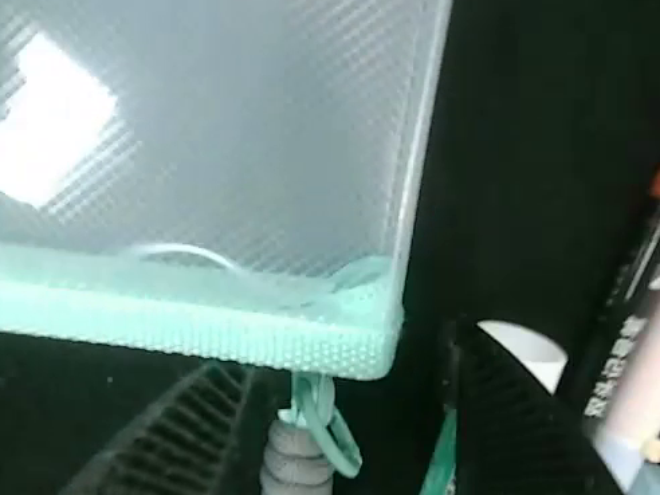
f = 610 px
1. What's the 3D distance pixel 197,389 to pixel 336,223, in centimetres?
The 3D distance between pixel 197,389 and pixel 336,223 comes to 4.7 cm.
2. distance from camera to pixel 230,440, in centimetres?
The distance between the lens and pixel 230,440 is 9.5 cm.
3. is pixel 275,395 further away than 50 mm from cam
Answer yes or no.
yes
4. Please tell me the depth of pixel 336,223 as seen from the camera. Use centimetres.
In this image, the depth of pixel 336,223 is roughly 13.2 cm.
